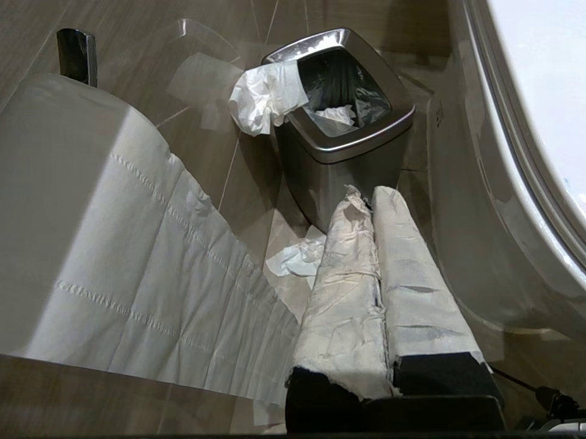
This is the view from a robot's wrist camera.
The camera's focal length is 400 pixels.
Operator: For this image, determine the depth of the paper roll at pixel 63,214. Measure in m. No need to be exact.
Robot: 0.15m
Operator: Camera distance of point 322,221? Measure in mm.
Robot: 726mm
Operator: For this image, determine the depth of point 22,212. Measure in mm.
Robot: 145mm
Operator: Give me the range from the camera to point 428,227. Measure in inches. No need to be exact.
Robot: 30in
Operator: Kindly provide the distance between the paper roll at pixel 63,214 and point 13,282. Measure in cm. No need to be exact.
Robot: 3cm
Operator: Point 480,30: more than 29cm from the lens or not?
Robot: yes
